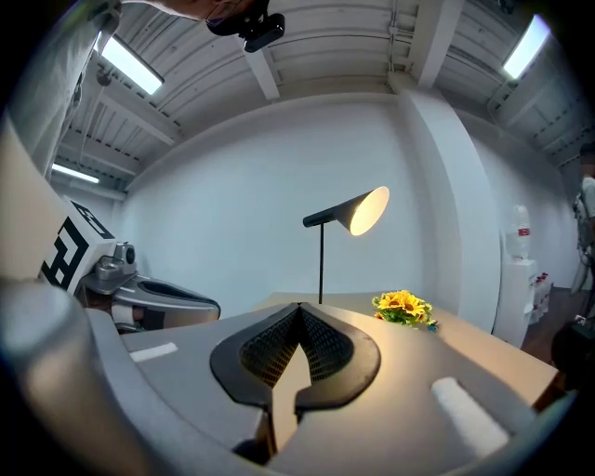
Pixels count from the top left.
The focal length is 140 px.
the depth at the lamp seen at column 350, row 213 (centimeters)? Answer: 32.4 centimeters
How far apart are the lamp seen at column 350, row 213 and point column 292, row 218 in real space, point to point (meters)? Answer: 0.780 meters
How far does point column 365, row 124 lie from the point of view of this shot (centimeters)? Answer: 102.4 centimeters
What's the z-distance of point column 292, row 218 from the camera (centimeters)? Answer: 108.1 centimeters
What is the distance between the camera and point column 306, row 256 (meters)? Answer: 1.032 meters
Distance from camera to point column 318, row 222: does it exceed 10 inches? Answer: yes
